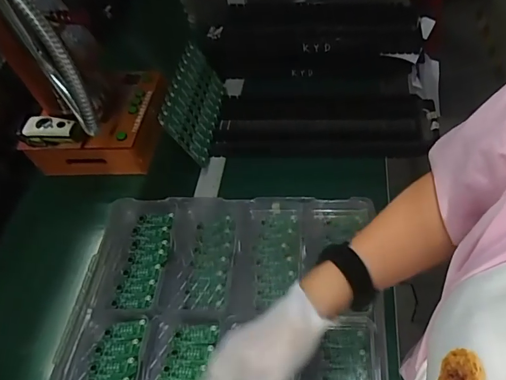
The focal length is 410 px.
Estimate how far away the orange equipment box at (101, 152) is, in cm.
79.5
